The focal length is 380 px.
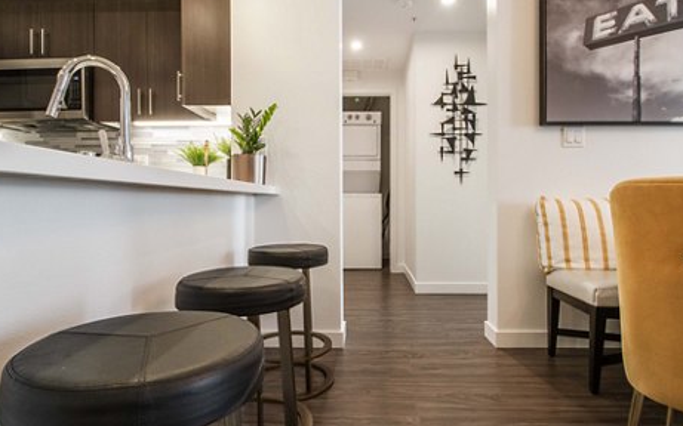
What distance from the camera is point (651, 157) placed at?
2111mm

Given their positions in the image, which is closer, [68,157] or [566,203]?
[68,157]

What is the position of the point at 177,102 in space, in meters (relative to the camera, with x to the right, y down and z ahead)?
(-1.23, -0.83, 2.89)

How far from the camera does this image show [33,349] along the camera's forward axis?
0.54m

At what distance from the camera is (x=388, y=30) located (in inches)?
136

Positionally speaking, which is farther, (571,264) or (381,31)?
(381,31)

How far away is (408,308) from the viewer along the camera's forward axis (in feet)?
9.81

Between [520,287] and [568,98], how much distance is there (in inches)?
42.9

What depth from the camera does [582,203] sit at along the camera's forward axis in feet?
6.64

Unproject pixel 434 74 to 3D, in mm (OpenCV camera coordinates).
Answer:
(869, -1283, 3492)

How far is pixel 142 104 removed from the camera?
2.89m

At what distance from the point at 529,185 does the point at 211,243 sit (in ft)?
5.66

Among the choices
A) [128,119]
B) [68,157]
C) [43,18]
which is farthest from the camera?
[43,18]

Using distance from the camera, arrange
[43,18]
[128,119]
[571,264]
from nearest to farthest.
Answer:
[128,119]
[571,264]
[43,18]

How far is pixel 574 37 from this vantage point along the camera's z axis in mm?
2050

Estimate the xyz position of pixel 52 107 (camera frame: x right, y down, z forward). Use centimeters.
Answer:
(-75, -28, 101)

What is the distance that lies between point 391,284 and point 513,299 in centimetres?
181

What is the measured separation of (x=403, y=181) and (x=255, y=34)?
2.57 metres

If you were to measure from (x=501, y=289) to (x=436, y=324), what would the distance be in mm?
588

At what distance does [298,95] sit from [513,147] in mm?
1272

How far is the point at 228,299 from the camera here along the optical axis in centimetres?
93

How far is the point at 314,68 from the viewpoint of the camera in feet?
7.31
